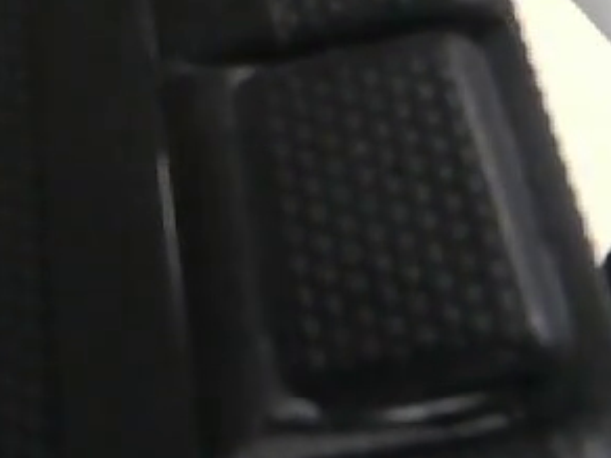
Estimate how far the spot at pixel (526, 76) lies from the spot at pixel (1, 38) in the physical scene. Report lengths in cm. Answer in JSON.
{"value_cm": 4.4}

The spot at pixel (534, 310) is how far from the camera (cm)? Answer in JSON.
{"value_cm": 7.0}

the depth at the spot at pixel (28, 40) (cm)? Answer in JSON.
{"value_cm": 8.7}

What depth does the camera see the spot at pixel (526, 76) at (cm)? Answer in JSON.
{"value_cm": 8.1}

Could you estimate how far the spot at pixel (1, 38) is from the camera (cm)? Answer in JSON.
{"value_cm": 8.8}

